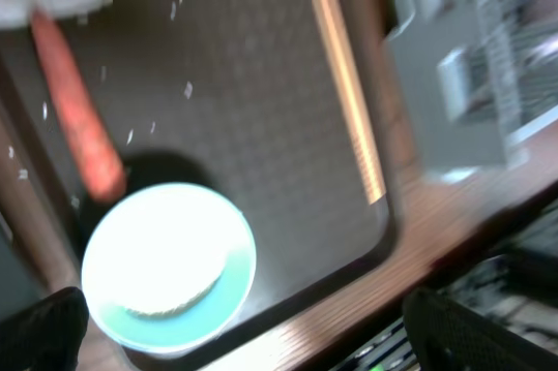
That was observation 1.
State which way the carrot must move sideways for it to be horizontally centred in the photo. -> Right.
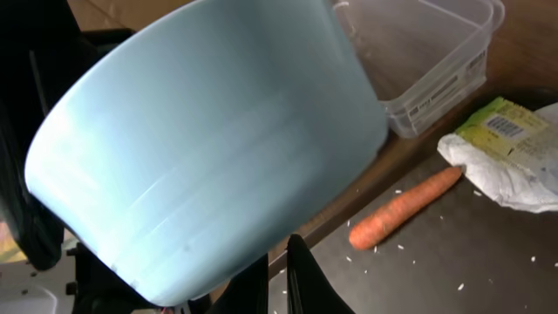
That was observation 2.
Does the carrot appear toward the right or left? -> Right.
